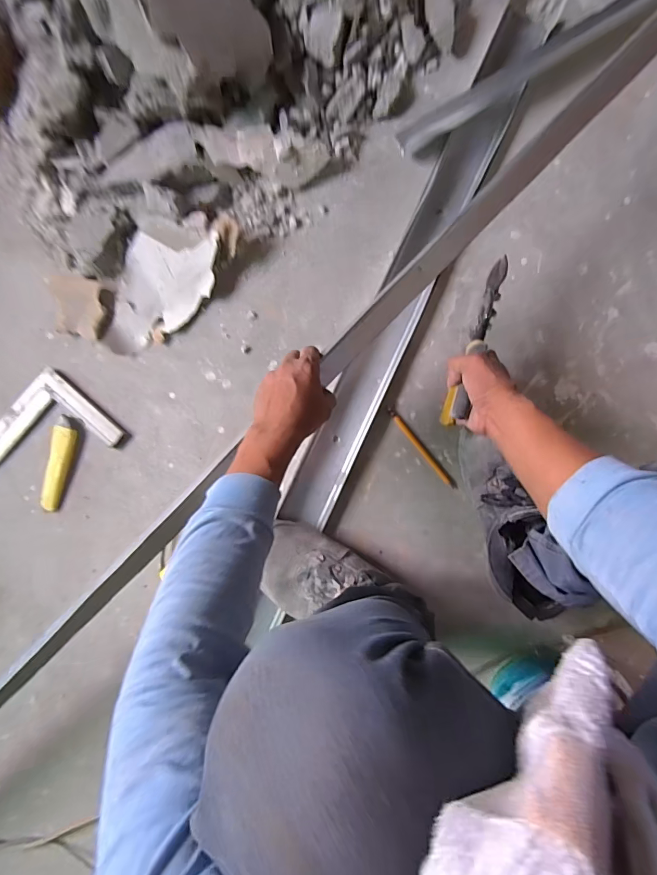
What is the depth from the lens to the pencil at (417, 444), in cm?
66.0
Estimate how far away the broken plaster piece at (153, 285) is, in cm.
65.0
